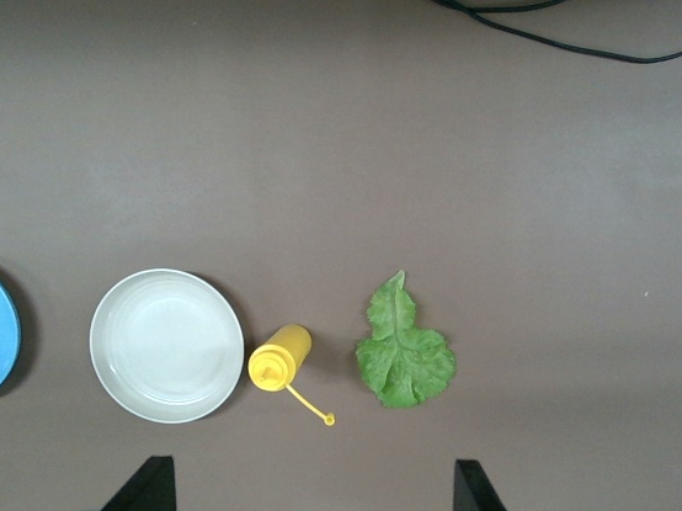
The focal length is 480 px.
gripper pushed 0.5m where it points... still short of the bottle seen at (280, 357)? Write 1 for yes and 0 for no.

0

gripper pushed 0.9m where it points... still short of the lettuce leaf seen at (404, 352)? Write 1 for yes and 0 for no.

0

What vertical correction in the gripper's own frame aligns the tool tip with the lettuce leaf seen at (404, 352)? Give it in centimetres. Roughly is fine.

The gripper should go 6cm down.

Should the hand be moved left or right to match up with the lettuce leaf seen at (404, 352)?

Looks like right.

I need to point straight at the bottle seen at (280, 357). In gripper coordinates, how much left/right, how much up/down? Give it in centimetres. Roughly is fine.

Shift 5cm to the left and 3cm down.

